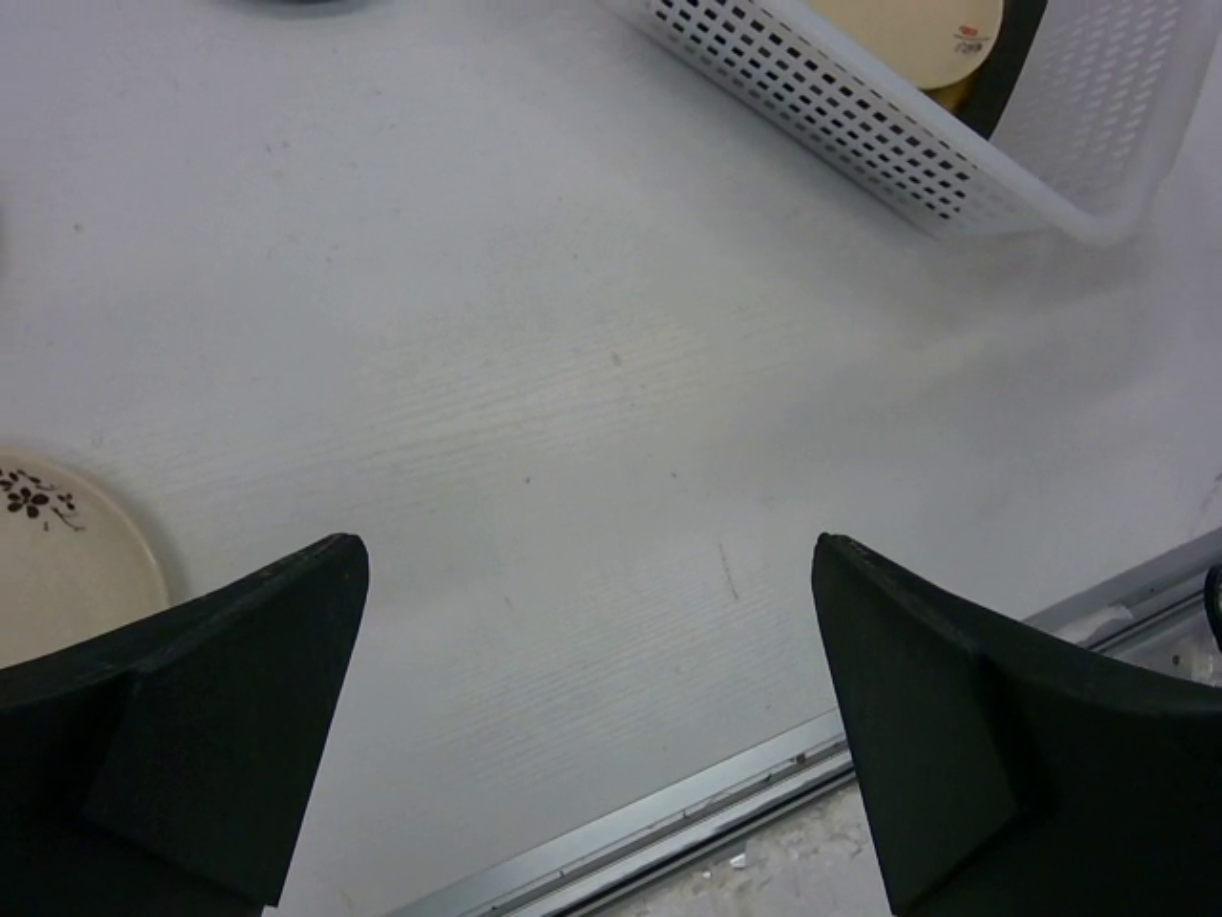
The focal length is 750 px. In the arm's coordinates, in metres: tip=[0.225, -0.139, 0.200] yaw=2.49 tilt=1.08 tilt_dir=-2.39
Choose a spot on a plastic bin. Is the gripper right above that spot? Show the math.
Plastic bin: pixel (1075, 161)
Spot straight below the gripper: (473, 576)
Offset right in the picture ≈ 0.313 m
Offset up in the picture ≈ 0.224 m
Picture right, in the arm's axes = (cos(yaw), sin(yaw)) = (cos(2.49), sin(2.49)) = (-0.795, 0.606)
Picture up, in the arm's axes = (-sin(yaw), cos(yaw)) = (-0.606, -0.795)
Move = offset right × picture right + offset up × picture up = 0.313 × (-0.795, 0.606) + 0.224 × (-0.606, -0.795) = (-0.385, 0.012) m
New position = tip + move = (0.225, -0.139) + (-0.385, 0.012) = (-0.160, -0.127) m
Distance to move = √((-0.385)² + 0.012²) = 0.385 m
Lined up (within 0.02 m)? 0.385 ≥ 0.02, so no
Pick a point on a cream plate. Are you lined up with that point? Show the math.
Cream plate: pixel (83, 577)
Spot straight below the gripper: (473, 576)
Offset right in the picture ≈ -0.159 m
Offset up in the picture ≈ -0.001 m
Picture right, in the arm's axes = (cos(yaw), sin(yaw)) = (cos(2.49), sin(2.49)) = (-0.795, 0.606)
Picture up, in the arm's axes = (-sin(yaw), cos(yaw)) = (-0.606, -0.795)
Move = offset right × picture right + offset up × picture up = -0.159 × (-0.795, 0.606) + (-0.001) × (-0.606, -0.795) = (0.127, -0.096) m
New position = tip + move = (0.225, -0.139) + (0.127, -0.096) = (0.352, -0.235) m
Distance to move = √(0.127² + (-0.096)²) = 0.159 m
Lined up (within 0.02 m)? 0.159 ≥ 0.02, so no
